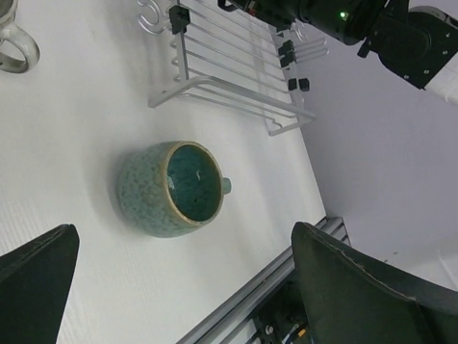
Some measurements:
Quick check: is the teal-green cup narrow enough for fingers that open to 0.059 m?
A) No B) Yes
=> A
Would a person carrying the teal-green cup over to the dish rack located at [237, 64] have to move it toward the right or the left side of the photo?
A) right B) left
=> A
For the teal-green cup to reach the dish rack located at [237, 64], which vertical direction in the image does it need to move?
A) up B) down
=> A
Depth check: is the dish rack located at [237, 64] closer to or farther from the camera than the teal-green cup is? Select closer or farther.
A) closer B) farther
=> B
